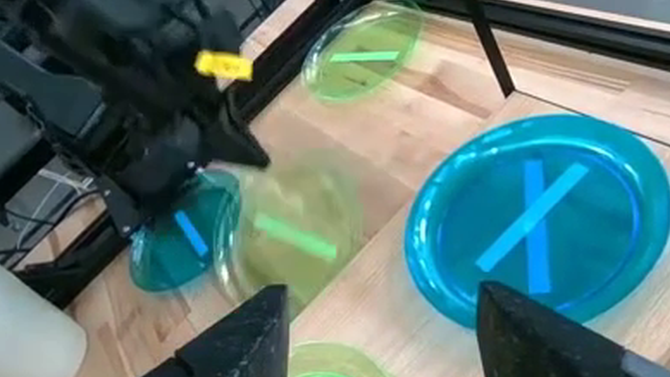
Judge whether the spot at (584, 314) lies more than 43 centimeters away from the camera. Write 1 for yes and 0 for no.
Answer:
0
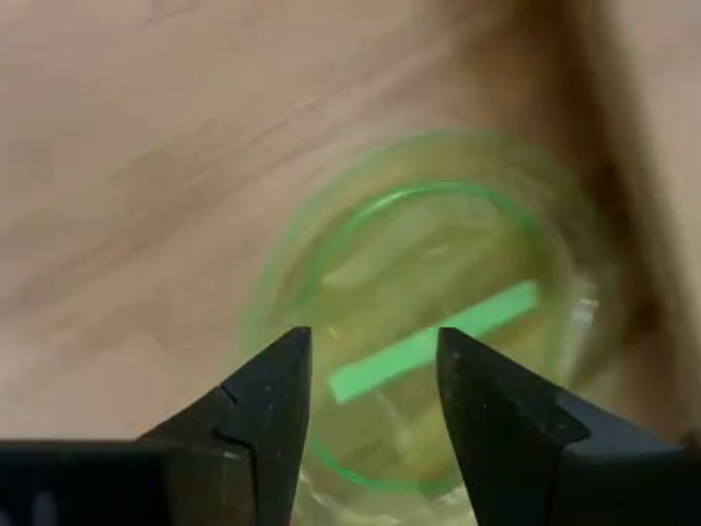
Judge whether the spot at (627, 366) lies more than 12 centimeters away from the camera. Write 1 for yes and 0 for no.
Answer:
1
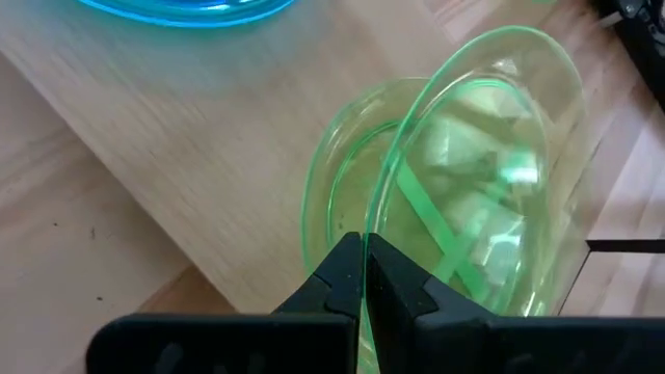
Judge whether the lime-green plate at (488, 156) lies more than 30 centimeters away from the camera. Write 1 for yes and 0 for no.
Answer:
0
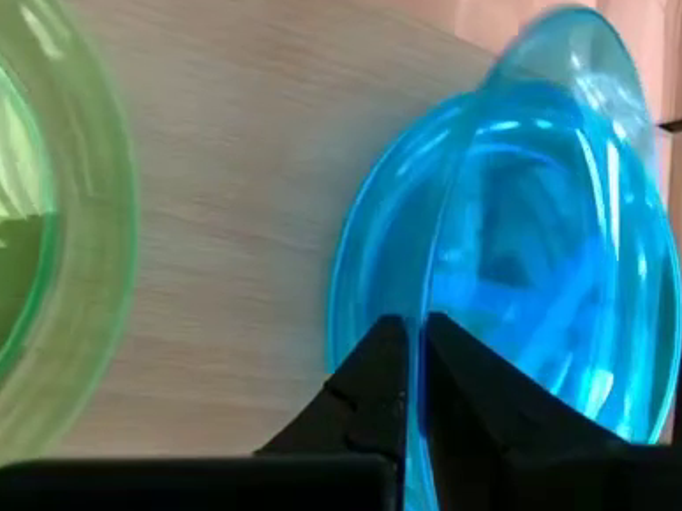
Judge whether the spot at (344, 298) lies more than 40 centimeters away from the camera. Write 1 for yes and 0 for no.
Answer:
0
